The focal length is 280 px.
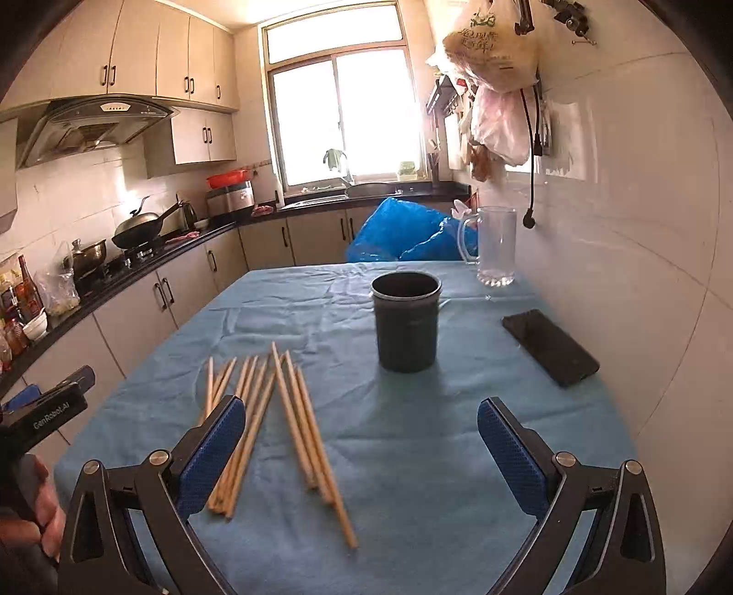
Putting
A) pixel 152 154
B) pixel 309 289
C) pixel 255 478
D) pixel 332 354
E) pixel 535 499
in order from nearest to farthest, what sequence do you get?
pixel 535 499
pixel 255 478
pixel 332 354
pixel 309 289
pixel 152 154

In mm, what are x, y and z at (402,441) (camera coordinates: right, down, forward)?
(39, 116, 242)

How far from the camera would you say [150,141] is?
117.1cm

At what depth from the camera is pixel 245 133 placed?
178.9 cm

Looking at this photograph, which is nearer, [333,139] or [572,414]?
[572,414]

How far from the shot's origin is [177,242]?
1.267 meters

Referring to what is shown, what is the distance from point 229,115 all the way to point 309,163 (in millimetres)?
850

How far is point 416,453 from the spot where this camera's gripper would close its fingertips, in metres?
0.140

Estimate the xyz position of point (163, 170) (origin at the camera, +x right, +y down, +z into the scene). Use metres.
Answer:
(-1.279, -0.943, 1.298)

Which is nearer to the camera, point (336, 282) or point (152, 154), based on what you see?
point (336, 282)

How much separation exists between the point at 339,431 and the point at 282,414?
0.069m

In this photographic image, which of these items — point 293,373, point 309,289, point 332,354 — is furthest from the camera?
point 309,289

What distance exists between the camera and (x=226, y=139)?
171.7 cm

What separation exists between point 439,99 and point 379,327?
5.174 ft

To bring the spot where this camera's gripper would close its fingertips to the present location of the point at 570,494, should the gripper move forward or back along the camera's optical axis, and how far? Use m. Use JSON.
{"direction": "back", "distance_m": 0.083}

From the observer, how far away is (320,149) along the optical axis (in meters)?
1.933

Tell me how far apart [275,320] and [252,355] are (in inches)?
4.13

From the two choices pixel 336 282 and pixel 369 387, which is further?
pixel 336 282

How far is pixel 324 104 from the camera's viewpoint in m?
1.727

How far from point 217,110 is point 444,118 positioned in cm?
166.3

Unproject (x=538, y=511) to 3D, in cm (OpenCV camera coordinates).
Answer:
(5.1, 5.6, 5.4)

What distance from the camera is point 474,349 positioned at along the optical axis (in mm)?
350

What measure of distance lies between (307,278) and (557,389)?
549 mm

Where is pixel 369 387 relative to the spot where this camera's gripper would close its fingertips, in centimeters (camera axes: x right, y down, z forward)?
(0.9, 4.4, 18.4)

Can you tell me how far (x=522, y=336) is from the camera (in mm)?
350

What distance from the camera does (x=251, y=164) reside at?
1.920 metres

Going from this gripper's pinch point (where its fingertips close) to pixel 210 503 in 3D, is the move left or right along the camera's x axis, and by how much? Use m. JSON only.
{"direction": "left", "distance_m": 0.134}
